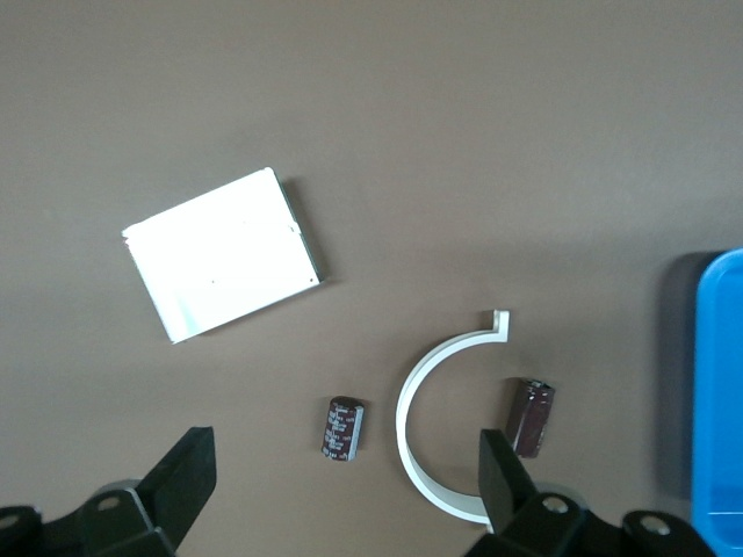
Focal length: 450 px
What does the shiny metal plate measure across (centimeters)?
13.1

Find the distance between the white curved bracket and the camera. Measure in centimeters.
38.5

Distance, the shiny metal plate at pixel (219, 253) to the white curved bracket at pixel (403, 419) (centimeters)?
20.5

